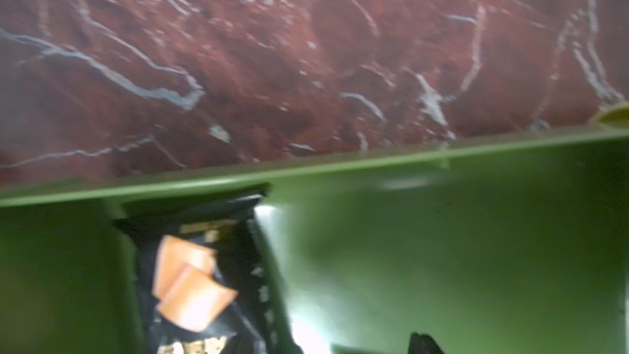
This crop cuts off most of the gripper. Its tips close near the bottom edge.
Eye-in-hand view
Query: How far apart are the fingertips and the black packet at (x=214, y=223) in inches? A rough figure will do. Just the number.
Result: 2
